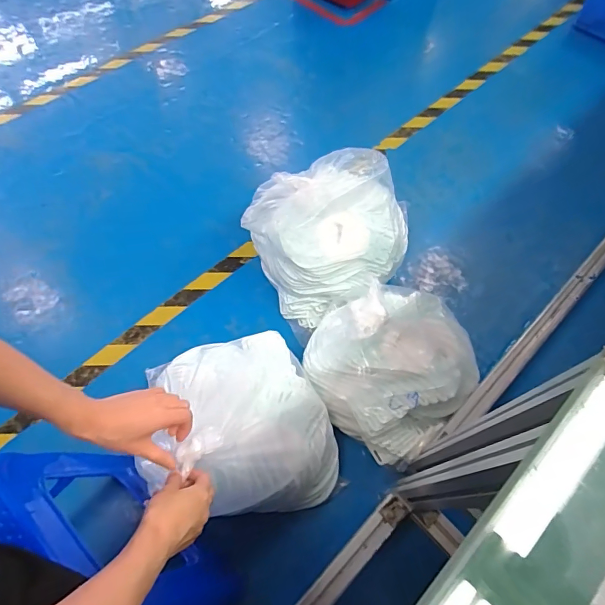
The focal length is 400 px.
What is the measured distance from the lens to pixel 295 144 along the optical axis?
52.02 inches

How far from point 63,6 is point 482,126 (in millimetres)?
1879

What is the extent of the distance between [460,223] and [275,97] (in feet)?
2.637

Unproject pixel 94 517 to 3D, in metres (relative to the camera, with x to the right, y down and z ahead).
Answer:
(-0.421, 0.435, 0.817)

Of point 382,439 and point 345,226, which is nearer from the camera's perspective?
point 382,439

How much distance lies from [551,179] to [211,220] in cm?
113.8

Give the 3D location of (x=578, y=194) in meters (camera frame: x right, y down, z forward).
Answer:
(0.926, -0.362, 1.358)

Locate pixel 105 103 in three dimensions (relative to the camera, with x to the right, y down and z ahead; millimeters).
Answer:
(-711, -719, 1462)

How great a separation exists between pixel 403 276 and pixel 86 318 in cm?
83.2

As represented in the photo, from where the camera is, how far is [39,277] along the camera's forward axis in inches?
43.38

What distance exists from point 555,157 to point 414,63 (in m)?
0.620

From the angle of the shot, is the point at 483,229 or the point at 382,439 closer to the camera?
the point at 382,439

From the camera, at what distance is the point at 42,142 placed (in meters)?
1.320

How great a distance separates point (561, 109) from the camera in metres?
1.501

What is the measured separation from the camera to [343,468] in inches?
34.41

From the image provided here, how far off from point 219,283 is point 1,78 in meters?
1.296

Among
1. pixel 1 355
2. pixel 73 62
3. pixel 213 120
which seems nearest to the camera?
pixel 1 355

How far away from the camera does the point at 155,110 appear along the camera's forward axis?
143.5 centimetres

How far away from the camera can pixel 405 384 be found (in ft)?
2.562

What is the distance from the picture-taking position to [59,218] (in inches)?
46.23

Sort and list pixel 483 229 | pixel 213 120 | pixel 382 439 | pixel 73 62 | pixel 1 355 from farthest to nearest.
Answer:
pixel 73 62
pixel 213 120
pixel 483 229
pixel 382 439
pixel 1 355

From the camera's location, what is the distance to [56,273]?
1108mm

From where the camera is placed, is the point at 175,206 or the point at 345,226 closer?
the point at 345,226
